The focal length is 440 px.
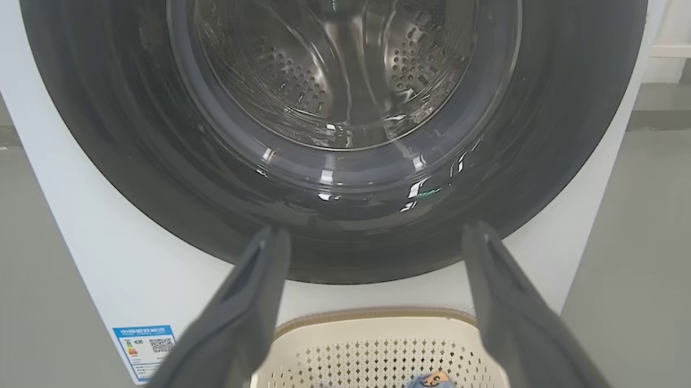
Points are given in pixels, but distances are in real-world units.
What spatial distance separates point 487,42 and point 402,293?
0.312 metres

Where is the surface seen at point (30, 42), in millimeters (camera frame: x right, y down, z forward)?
(-227, -110, 326)

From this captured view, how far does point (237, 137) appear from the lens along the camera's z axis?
43.1 centimetres

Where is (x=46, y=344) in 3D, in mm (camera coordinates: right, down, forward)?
(-434, 219, 693)

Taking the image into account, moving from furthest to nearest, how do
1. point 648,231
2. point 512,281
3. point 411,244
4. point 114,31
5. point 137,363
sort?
point 648,231
point 137,363
point 411,244
point 114,31
point 512,281

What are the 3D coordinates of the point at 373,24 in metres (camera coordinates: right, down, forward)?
(0.025, -0.157, 0.399)

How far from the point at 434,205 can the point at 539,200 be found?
0.102m

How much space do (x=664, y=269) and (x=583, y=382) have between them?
35.19 inches

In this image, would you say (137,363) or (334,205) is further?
(137,363)

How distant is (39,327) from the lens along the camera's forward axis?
0.717m

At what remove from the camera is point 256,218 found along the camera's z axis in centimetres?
44.1

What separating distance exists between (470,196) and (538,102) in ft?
0.364

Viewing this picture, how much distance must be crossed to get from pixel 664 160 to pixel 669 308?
563mm

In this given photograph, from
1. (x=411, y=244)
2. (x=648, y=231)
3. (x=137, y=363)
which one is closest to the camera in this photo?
(x=411, y=244)

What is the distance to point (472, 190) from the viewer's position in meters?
0.426

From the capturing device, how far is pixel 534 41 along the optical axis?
1.138ft

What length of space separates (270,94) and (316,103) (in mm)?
46

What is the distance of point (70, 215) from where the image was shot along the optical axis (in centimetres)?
45.0

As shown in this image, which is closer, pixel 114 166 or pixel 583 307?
pixel 114 166

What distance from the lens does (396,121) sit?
45.6 cm

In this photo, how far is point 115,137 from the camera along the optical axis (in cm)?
37.8

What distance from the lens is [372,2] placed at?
0.386 m

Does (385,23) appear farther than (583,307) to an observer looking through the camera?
No
